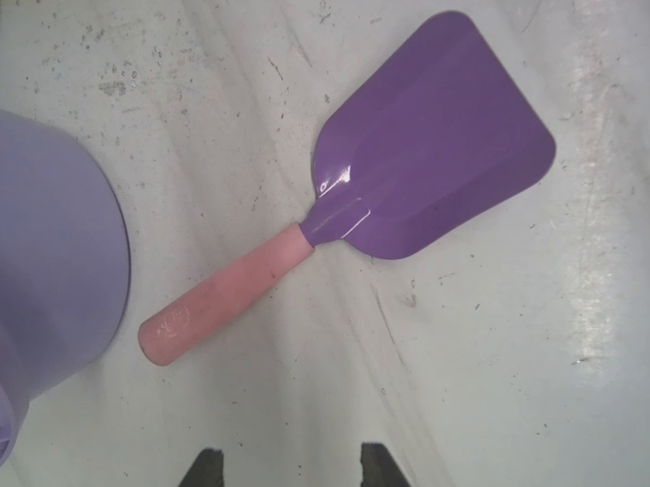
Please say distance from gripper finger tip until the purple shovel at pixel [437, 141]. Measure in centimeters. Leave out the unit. 13.0
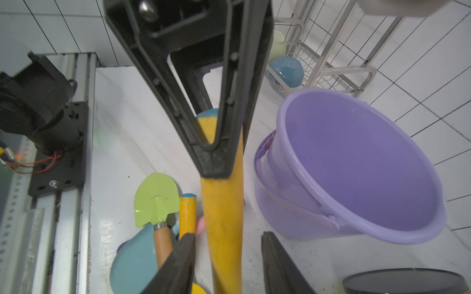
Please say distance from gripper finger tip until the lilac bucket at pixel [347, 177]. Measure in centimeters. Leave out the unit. 31.5
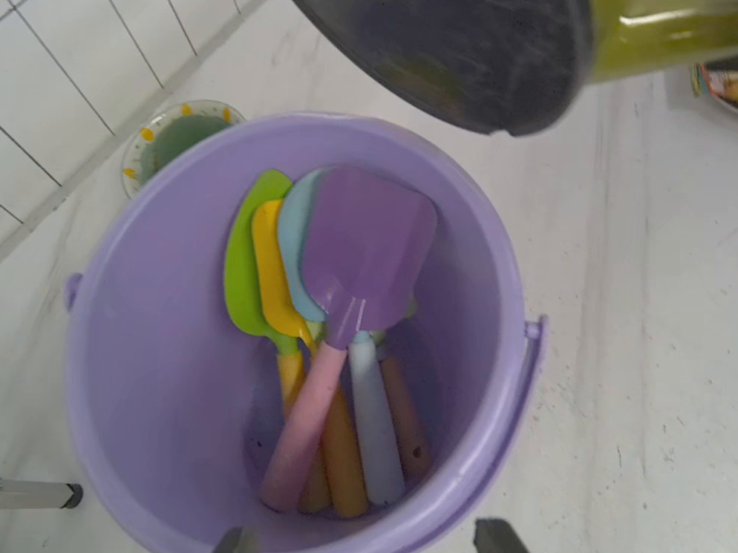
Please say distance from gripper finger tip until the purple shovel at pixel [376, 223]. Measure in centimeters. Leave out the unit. 18.6
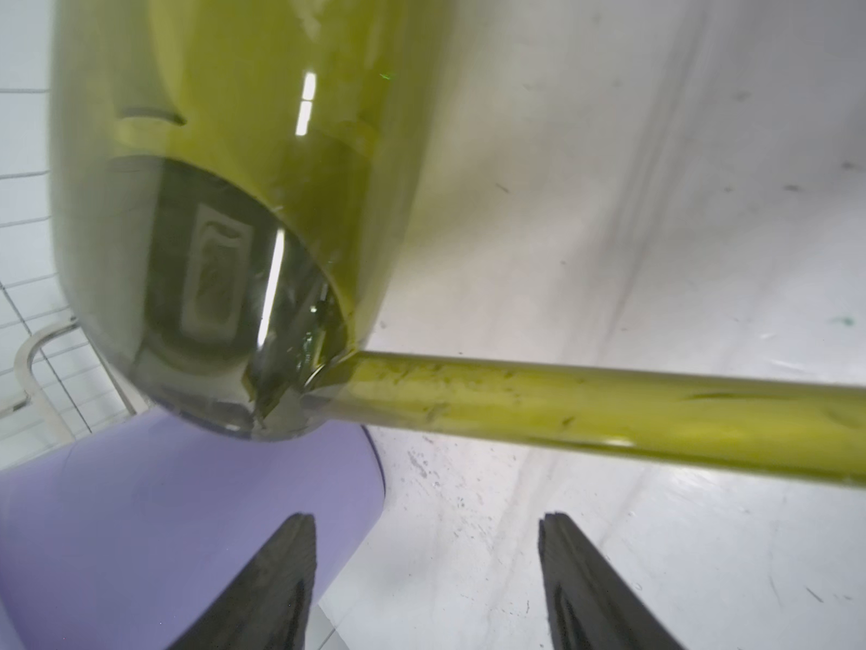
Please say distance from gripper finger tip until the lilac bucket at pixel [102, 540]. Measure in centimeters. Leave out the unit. 16.4
